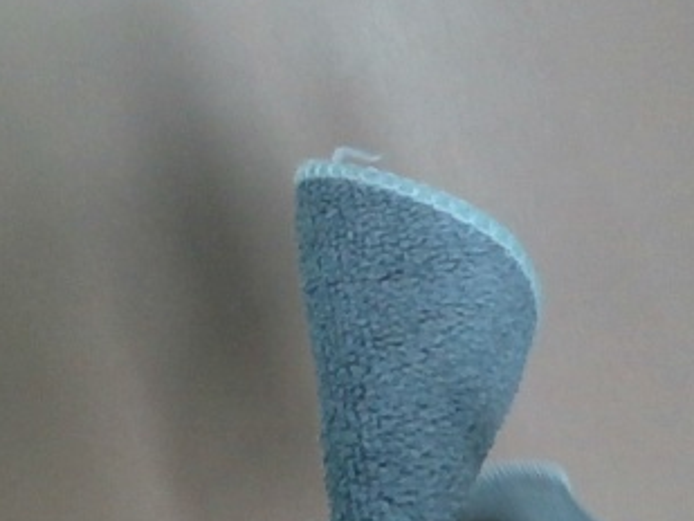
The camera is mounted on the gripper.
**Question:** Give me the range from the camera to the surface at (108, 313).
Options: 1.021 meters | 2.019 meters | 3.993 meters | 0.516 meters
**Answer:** 0.516 meters

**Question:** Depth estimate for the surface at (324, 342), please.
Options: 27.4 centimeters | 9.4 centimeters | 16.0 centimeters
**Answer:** 16.0 centimeters

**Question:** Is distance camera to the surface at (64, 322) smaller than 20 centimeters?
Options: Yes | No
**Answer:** No

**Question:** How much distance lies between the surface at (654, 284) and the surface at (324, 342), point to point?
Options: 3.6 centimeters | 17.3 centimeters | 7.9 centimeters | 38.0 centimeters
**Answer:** 38.0 centimeters

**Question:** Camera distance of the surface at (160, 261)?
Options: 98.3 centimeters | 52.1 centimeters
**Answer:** 52.1 centimeters

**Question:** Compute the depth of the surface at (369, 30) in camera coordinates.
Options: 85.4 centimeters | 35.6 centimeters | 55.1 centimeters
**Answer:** 55.1 centimeters

